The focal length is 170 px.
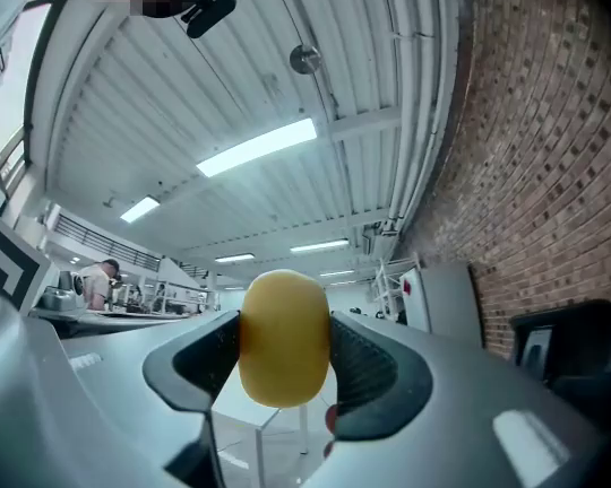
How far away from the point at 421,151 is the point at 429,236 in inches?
46.80

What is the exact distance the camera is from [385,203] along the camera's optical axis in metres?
2.725

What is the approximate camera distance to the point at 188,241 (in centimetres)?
349.8

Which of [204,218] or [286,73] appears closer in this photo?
[286,73]

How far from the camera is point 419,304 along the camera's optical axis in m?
1.275

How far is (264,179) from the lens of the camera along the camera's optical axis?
200.0cm

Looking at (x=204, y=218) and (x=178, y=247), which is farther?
(x=178, y=247)

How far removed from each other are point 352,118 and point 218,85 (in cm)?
117.4

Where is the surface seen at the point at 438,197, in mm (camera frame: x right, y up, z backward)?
(1459, 482, -1587)

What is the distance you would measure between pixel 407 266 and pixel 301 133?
8.757ft

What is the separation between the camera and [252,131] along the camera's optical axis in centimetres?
136.3

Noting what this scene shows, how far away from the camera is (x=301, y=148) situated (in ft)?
4.656

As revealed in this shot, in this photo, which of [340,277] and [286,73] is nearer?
[286,73]

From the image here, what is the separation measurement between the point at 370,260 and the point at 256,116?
440.7cm

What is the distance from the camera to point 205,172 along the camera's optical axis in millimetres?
1345

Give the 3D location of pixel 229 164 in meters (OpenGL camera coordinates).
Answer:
(-0.662, 0.694, -1.304)

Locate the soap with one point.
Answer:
(283,339)

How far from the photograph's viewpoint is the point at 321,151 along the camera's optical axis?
1.689m
